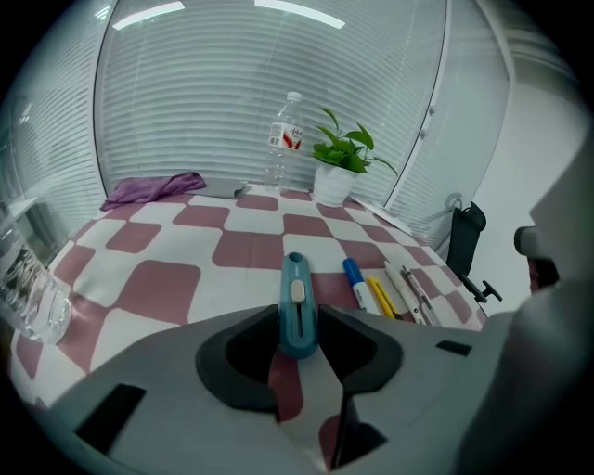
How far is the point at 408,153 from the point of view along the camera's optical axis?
412mm

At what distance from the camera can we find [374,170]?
44.7 cm

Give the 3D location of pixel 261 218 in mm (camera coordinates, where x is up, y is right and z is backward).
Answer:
(31, -63, -231)

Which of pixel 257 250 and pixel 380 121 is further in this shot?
pixel 380 121

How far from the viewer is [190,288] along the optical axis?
0.359 feet

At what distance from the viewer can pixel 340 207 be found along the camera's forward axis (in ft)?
1.18

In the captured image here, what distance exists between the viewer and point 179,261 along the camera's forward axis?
12.8cm

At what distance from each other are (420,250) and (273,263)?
1.168 ft

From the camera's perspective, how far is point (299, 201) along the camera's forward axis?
1.066ft

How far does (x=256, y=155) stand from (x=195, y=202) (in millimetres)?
224

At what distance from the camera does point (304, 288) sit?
0.12 m

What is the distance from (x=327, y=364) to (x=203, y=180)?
41.6 cm

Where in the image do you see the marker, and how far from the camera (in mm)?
[355,281], 150 mm

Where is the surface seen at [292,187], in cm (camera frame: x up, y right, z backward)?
(14.4, -1.7, -39.6)

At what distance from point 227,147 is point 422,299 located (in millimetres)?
531

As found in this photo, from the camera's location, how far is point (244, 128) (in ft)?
0.99

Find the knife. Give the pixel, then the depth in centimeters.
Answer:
(297, 311), 10.6 centimeters

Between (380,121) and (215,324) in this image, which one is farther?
(380,121)

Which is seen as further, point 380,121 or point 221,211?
point 380,121
